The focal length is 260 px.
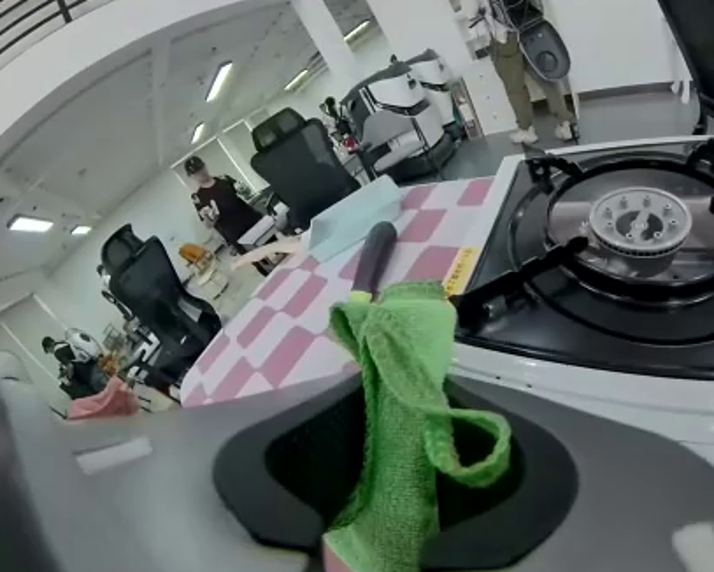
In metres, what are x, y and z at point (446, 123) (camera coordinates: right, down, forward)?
(0.907, -1.708, 2.347)

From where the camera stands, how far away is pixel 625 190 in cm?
12.0

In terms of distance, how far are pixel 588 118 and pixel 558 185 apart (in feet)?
8.55

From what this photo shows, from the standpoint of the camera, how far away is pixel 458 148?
2.38m

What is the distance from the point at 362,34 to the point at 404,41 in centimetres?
210.5

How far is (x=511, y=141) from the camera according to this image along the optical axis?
6.250 feet

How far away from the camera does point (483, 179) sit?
385 millimetres

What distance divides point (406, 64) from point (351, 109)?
2.210 feet

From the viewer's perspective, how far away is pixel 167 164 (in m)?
4.65

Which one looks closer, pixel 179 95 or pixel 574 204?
pixel 574 204

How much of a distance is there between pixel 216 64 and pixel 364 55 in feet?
8.49

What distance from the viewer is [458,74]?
2.19m

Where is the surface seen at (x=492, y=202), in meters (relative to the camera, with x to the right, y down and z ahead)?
(0.117, -0.071, 0.202)

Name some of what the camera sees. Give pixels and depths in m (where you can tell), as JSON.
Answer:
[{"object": "stove", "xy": [671, 283]}, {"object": "green cloth", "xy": [404, 414], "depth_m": 0.082}]

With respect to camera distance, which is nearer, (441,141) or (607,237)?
(607,237)

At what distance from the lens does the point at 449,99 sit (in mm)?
2248

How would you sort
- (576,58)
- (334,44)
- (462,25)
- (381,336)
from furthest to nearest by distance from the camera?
(334,44)
(462,25)
(576,58)
(381,336)

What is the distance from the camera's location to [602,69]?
1.27 m
